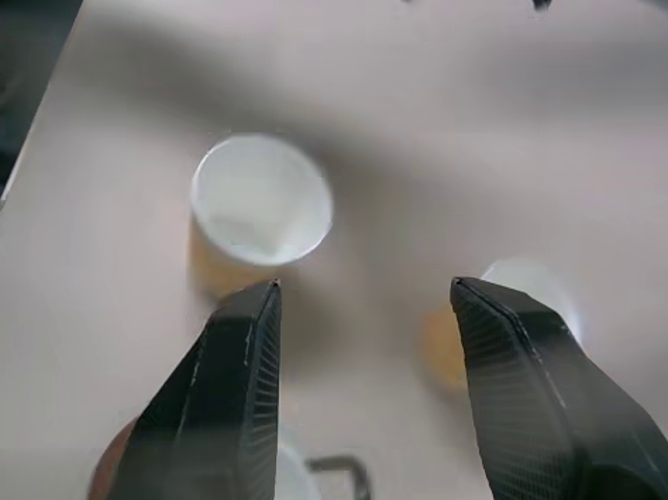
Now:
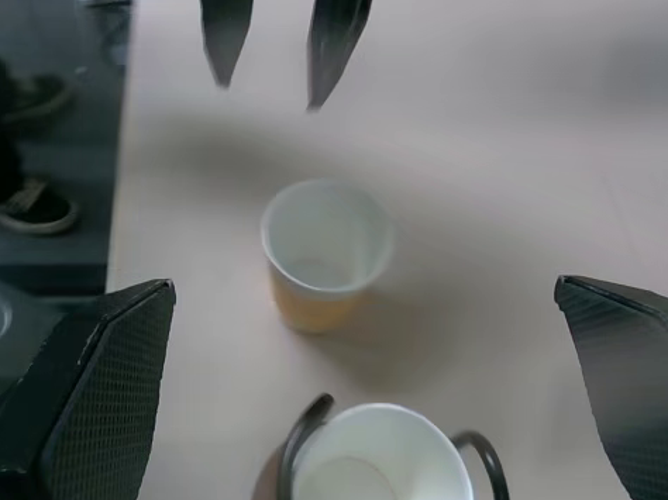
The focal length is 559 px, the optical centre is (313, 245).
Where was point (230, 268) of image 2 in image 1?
[149, 204]
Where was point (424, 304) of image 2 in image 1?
[341, 302]
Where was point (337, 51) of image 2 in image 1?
moved
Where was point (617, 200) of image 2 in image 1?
[557, 253]
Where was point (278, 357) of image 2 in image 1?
[172, 313]
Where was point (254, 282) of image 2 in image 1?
[170, 226]
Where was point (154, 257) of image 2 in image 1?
[67, 166]
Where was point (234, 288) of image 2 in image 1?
[147, 226]
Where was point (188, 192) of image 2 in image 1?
[127, 108]
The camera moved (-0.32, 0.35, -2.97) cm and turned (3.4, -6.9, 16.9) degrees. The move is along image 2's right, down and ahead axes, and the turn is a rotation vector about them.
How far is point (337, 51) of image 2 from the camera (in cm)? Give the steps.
Same point in image 1: it moved, so can't triangulate
Depth by eye ≈ 19.9 cm
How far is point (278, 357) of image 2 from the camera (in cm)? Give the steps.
Same point in image 1: (172, 313)
Lens distortion: small
With the camera's turn undone = (172, 313) rotated by (-3.4, 6.9, -16.9) degrees = (270, 373)
Shift in y = 373 - 357 = 16 px
Pixels from centre = 373 - 245 = 128 px
Depth = (focal length * move down - pixels from centre * move ahead) / shift = (559 * 0.35 - 128 * (-2.97)) / 16 = (195.65 - (-380.16)) / 16 = 575.81 / 16 = 36.0 cm
